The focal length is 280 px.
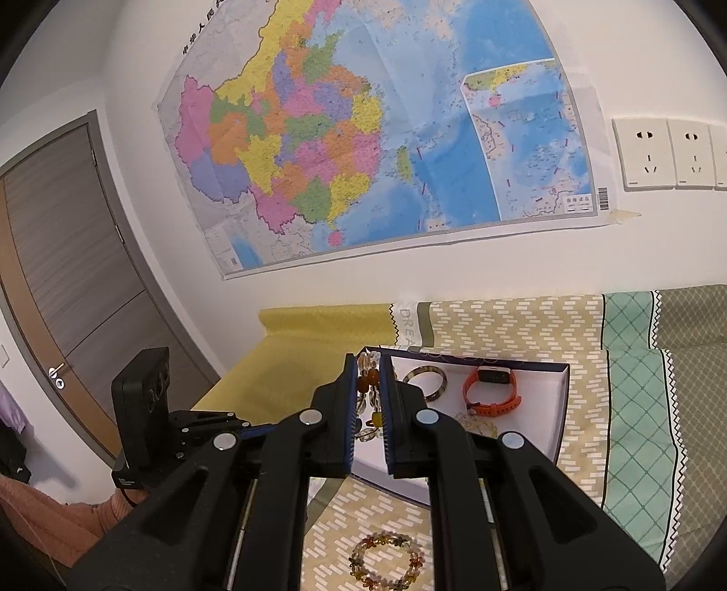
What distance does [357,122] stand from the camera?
33.7 cm

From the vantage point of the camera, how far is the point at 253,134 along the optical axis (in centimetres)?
43.4

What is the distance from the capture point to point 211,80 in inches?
15.58

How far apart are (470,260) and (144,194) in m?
1.279

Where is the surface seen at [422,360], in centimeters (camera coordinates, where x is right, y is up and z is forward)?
(7.7, -9.3, 37.1)

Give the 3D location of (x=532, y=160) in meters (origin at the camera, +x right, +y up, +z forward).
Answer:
(0.195, 0.155, 0.259)

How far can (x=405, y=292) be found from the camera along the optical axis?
469 mm

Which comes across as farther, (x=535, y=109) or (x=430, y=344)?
(x=430, y=344)

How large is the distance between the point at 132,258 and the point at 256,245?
3.515 ft

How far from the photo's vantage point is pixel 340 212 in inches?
17.59

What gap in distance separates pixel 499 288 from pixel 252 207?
50.5 cm

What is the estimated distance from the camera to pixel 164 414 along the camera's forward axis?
17.6 cm

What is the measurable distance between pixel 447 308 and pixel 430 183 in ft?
0.613

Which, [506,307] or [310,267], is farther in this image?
[310,267]

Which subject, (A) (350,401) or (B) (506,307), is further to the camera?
(B) (506,307)

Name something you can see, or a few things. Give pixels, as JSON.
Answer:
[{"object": "flower-bead bracelet", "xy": [389, 564]}]

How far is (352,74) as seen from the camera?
296 millimetres

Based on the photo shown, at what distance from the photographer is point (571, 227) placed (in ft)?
0.896
